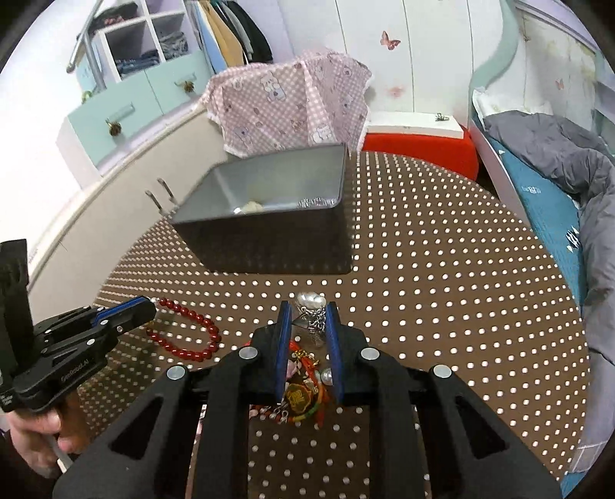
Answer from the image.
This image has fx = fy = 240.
depth at point (371, 275)	6.9in.
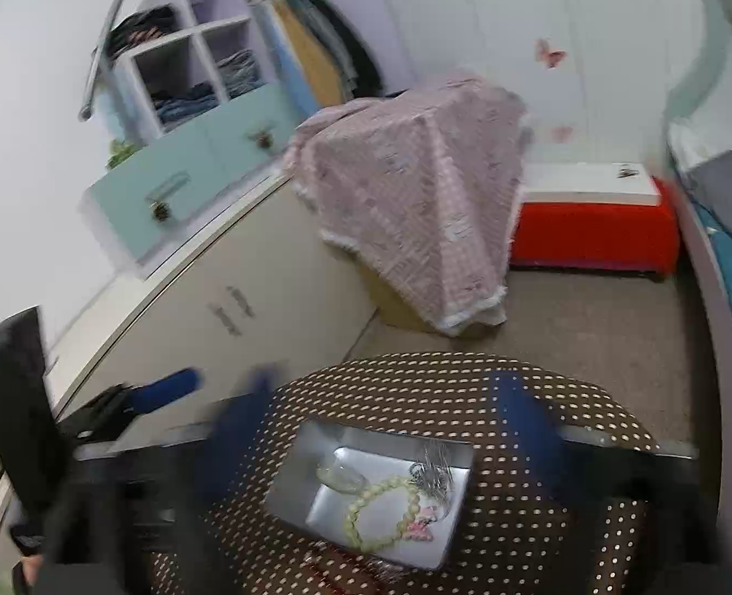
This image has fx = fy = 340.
depth at point (549, 535)	6.9in.
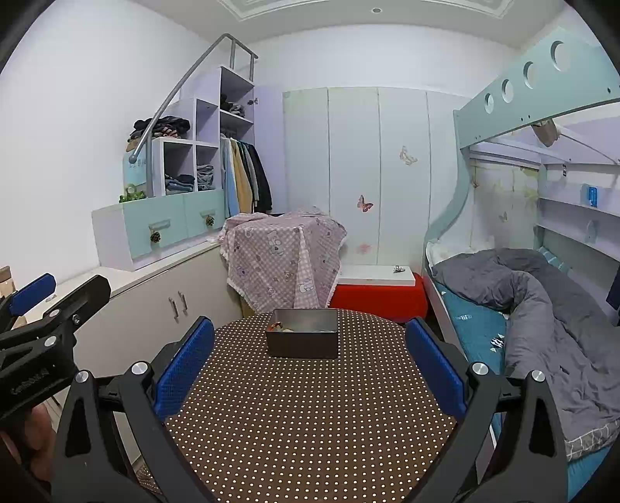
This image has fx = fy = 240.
depth at point (396, 254)	70.6in.
